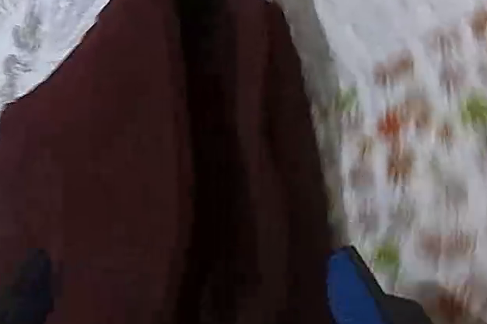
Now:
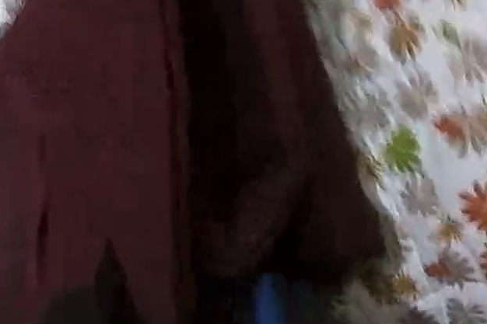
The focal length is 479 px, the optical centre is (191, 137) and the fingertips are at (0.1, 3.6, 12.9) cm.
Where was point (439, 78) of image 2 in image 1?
[424, 202]
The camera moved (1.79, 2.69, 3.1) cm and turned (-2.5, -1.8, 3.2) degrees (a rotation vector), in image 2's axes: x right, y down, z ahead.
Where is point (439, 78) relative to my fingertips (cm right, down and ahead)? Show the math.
In image 1: (424, 202)
Lens distortion: too large to triangulate
Estimated depth ≈ 11.6 cm
Right of the camera ≈ 6.7 cm
Down from the camera ≈ -1.6 cm
Offset = (right, down, depth) - fingertips = (6.7, -1.6, 11.6) - (0.1, 3.6, 12.9) = (6.6, -5.2, -1.3) cm
Is that point where the fingertips would close? no
